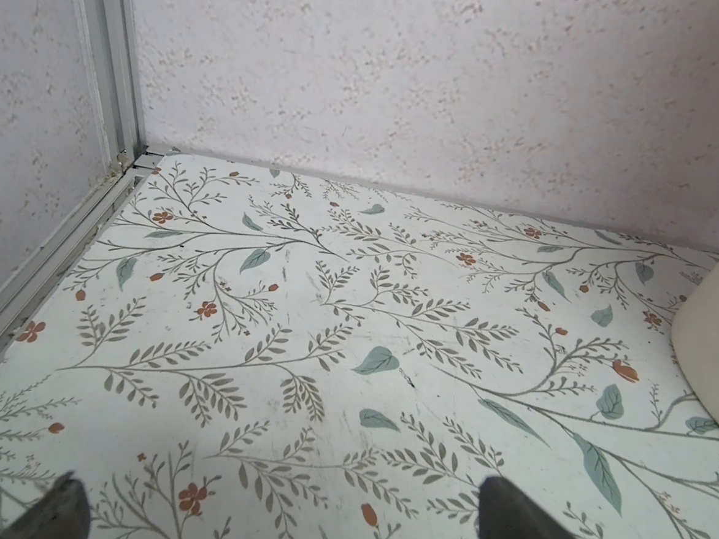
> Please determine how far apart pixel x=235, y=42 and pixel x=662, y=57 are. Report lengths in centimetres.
38.5
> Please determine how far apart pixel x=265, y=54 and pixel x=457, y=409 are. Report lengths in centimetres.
34.2
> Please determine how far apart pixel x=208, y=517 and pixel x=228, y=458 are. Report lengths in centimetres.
2.7
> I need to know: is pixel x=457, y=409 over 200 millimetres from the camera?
Yes
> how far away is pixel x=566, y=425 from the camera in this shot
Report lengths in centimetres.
27.1
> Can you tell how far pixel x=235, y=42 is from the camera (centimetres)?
38.7
